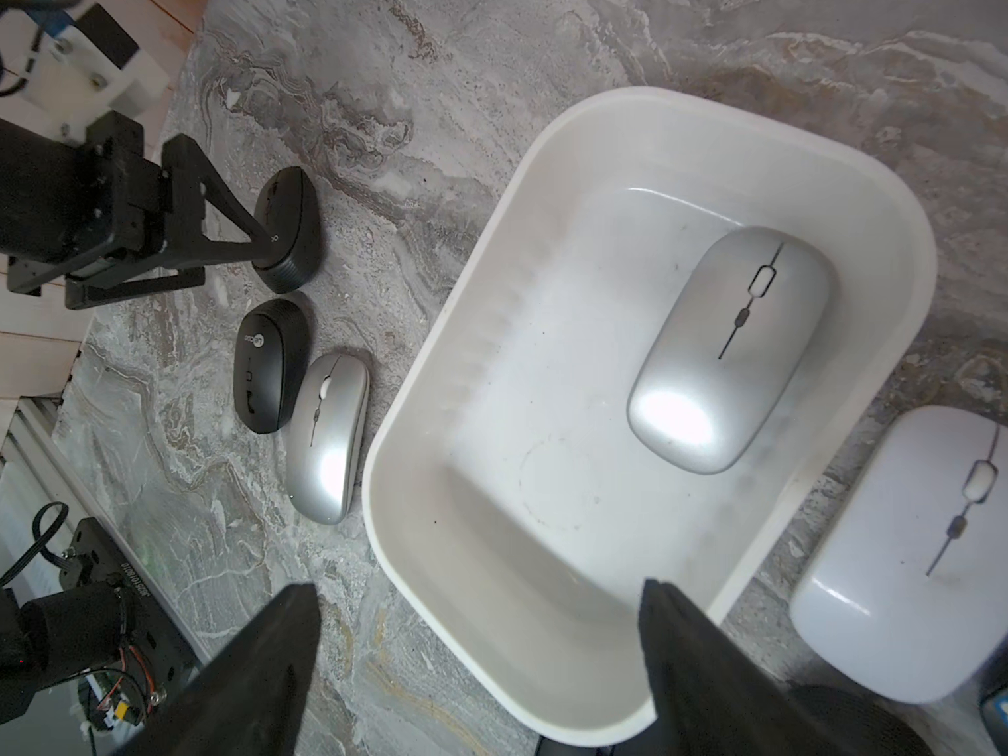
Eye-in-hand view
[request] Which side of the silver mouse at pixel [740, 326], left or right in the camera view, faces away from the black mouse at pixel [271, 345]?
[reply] right
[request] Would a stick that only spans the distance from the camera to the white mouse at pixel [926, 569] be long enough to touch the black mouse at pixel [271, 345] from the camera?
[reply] no
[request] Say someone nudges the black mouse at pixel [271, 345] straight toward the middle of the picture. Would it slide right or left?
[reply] right
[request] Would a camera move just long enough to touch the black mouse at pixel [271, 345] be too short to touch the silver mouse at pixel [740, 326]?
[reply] no
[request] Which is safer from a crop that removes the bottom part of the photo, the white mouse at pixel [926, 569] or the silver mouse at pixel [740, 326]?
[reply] the silver mouse
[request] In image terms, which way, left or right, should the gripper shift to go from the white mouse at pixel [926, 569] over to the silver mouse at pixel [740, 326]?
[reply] left
